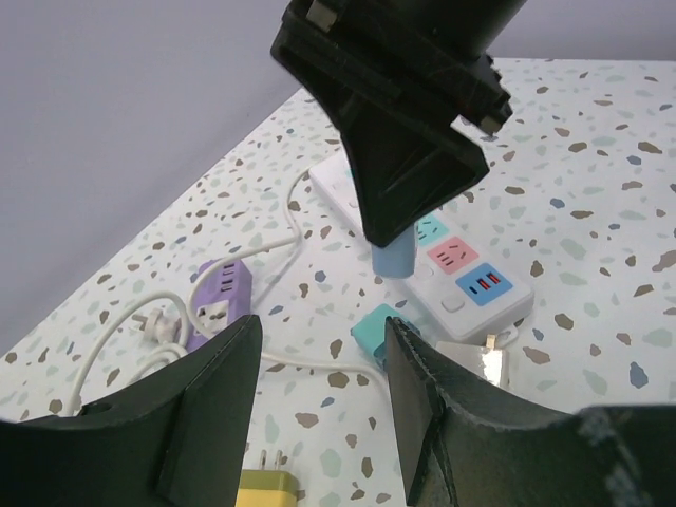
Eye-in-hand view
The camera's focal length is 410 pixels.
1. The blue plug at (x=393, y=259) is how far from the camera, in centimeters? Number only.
25
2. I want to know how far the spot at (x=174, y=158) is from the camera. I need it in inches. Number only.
25
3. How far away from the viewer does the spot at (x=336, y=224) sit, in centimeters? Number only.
48
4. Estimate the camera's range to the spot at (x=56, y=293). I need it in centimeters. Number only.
53
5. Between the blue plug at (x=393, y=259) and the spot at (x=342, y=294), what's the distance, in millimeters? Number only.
166
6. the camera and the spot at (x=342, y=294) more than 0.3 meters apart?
yes
